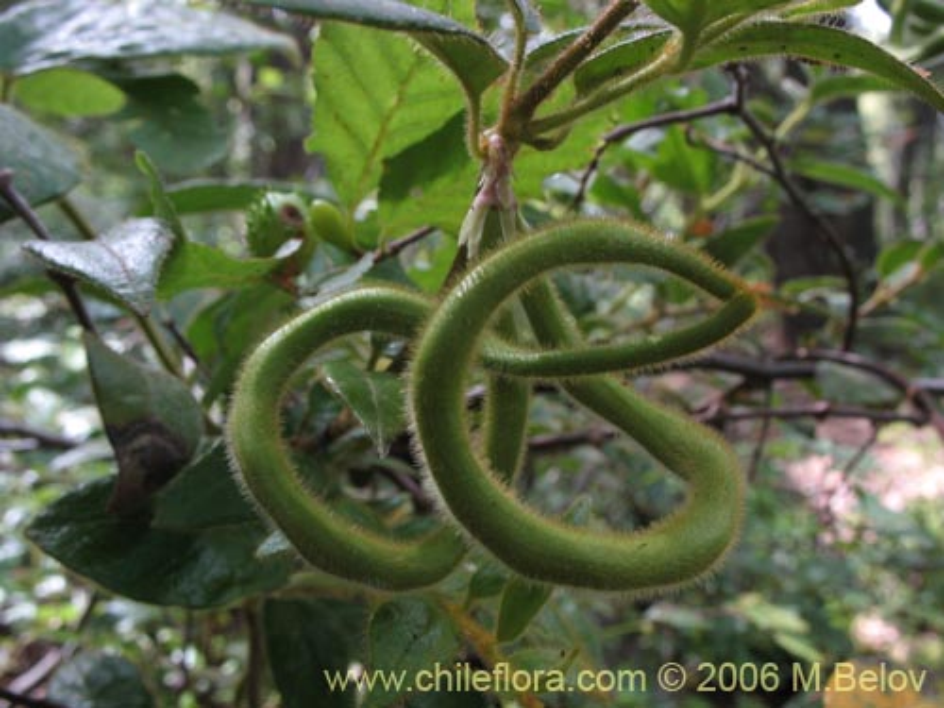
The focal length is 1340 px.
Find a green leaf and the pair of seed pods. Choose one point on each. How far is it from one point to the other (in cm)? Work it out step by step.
Green leaf: at (168, 542), depth ~ 22.2 cm
Pair of seed pods: at (506, 418), depth ~ 18.7 cm
Difference across the image ~ 5.9 cm
Depth difference = 22.2 - 18.7 = 3.5 cm
Total distance = sqrt(difference across the image**2 + depth difference**2) = sqrt(5.9**2 + 3.5**2) = 6.9 cm
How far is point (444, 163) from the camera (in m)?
0.23
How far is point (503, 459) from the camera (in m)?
0.19
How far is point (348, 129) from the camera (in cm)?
23.3
